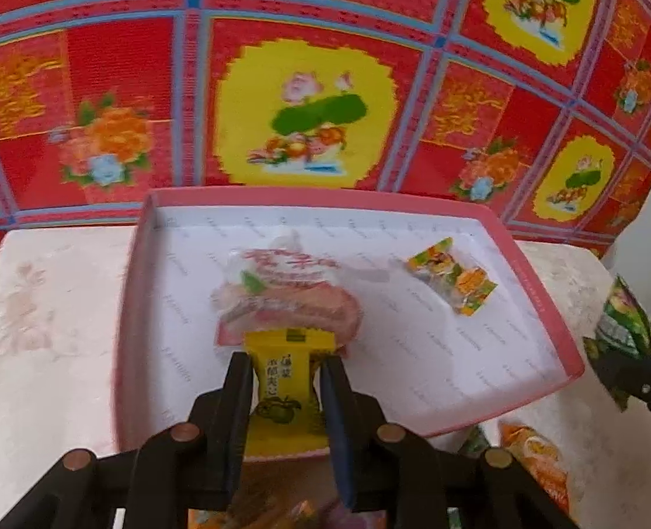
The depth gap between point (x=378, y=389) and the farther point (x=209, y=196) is 39 millimeters.
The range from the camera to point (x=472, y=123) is 241 millimeters.
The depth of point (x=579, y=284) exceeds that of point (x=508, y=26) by 139 millimeters.
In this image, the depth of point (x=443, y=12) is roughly 173 millimeters.
